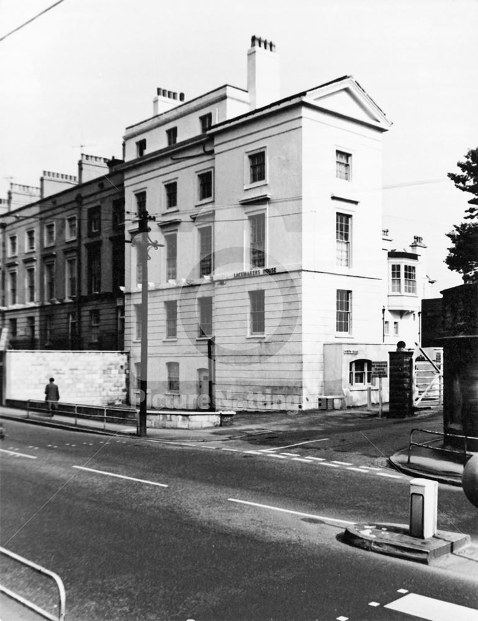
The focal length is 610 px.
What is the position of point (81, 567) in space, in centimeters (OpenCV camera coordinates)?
(-217, 355, 840)

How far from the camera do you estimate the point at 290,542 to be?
9414 mm

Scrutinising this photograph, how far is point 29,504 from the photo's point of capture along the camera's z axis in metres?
11.9

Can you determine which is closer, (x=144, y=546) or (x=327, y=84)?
(x=144, y=546)

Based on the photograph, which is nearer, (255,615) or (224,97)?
(255,615)

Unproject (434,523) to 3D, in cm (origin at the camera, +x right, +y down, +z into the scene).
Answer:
(303, 330, 943)

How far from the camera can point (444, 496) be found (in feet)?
42.8

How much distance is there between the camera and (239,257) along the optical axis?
113 feet

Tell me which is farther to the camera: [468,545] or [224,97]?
[224,97]

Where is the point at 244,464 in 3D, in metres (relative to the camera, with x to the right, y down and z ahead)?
(0.14, 4.24, 16.72)

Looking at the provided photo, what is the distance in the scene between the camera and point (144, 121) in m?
38.0

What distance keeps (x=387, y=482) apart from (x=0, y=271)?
32.2ft

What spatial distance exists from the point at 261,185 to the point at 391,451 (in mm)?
18914

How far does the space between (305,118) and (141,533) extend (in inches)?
1027

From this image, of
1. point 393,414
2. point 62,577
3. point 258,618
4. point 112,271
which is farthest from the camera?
point 112,271

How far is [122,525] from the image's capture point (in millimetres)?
10414

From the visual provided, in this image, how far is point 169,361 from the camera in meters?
35.7

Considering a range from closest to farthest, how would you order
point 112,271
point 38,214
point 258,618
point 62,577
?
point 258,618 < point 62,577 < point 38,214 < point 112,271

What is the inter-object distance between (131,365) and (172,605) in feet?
107

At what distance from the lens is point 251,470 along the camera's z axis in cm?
1583

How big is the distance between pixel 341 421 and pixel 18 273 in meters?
15.8

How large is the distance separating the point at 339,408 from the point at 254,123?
53.4ft

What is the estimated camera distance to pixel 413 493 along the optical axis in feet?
30.5
